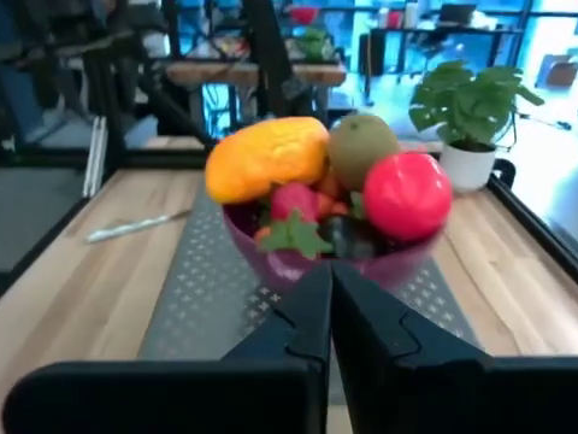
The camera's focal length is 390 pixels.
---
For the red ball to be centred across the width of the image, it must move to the left.
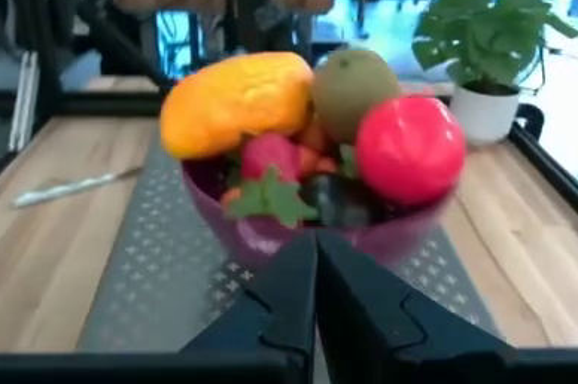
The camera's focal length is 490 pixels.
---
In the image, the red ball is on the right.
